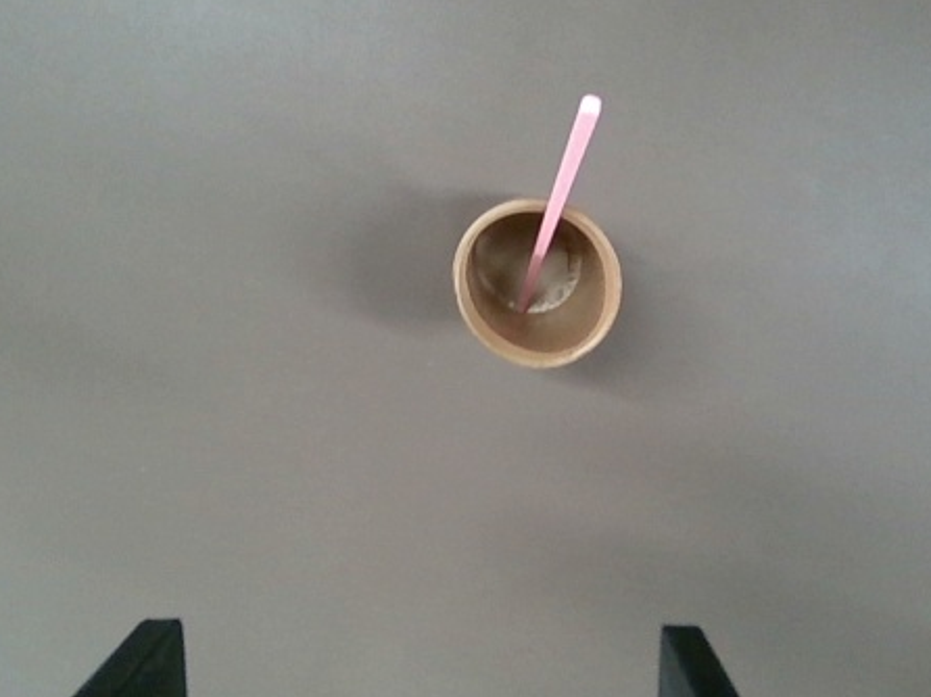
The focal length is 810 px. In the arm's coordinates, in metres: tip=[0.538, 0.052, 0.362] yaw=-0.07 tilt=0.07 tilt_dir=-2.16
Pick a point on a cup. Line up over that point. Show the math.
Cup: at (508, 334)
Spot straight below the gripper: (481, 341)
Gap right in the picture ~ 0.018 m
Gap up in the picture ~ 0.019 m
Picture right, in the arm's axes = (cos(yaw), sin(yaw)) = (cos(-0.07), sin(-0.07)) = (0.998, -0.070)
Picture up, in the arm's axes = (-sin(yaw), cos(yaw)) = (0.070, 0.998)
Move = gap right * picture right + gap up * picture up = 0.018 * (0.998, -0.070) + 0.019 * (0.070, 0.998) = (0.019, 0.018) m
Goal = tip + move = (0.538, 0.052) + (0.019, 0.018) = (0.557, 0.070) m
Distance to move = sqrt(0.019**2 + 0.018**2) = 0.026 m
Lined up before the move (within 0.02 m)? 0.026 >= 0.02, so no
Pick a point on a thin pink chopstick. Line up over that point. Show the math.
Thin pink chopstick: at (591, 105)
Spot straight below the gripper: (481, 341)
Gap right in the picture ~ 0.049 m
Gap up in the picture ~ 0.123 m
Picture right, in the arm's axes = (cos(yaw), sin(yaw)) = (cos(-0.07), sin(-0.07)) = (0.998, -0.070)
Picture up, in the arm's axes = (-sin(yaw), cos(yaw)) = (0.070, 0.998)
Move = gap right * picture right + gap up * picture up = 0.049 * (0.998, -0.070) + 0.123 * (0.070, 0.998) = (0.058, 0.119) m
Goal = tip + move = (0.538, 0.052) + (0.058, 0.119) = (0.596, 0.171) m
Distance to move = sqrt(0.058**2 + 0.119**2) = 0.132 m
Lined up before the move (within 0.02 m)? 0.132 >= 0.02, so no
